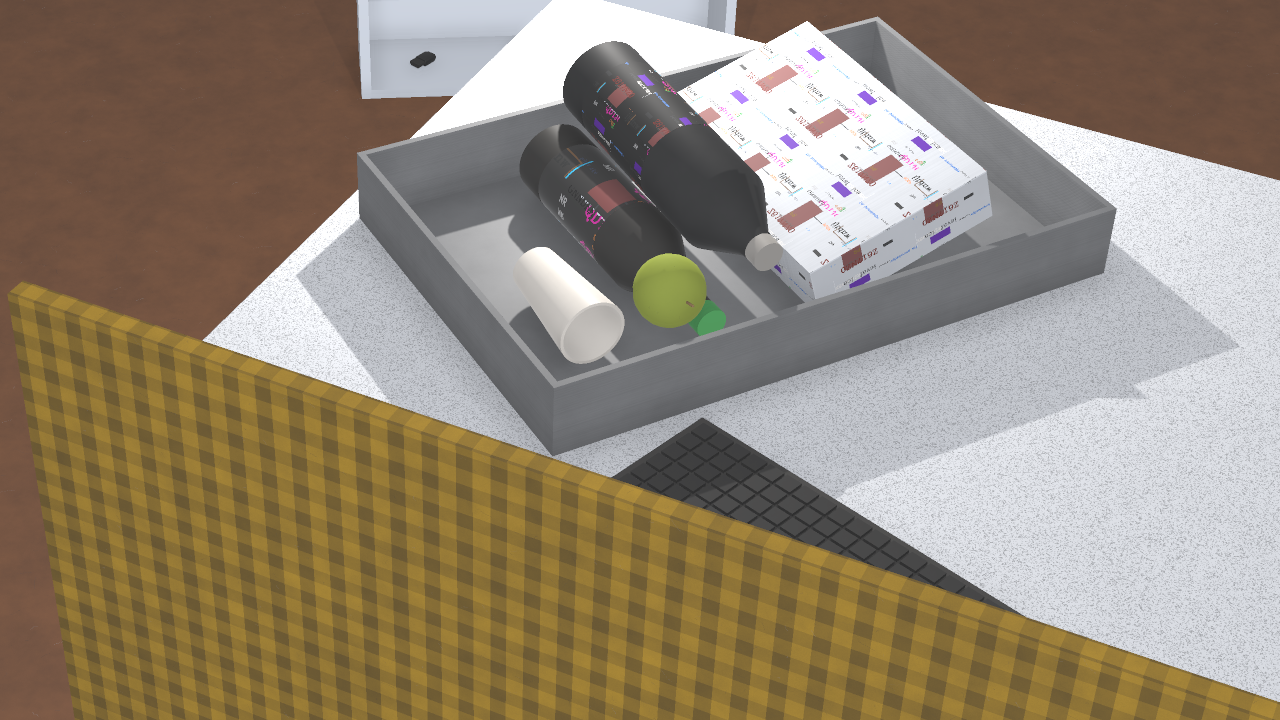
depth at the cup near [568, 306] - 2.05 m
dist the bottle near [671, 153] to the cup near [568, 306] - 0.18 m
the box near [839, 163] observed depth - 2.20 m
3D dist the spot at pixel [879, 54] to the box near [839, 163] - 0.30 m
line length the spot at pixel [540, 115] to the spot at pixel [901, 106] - 0.35 m
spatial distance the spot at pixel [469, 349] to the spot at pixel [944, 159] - 0.48 m
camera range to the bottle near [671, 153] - 2.12 m
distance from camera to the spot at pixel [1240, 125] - 4.03 m
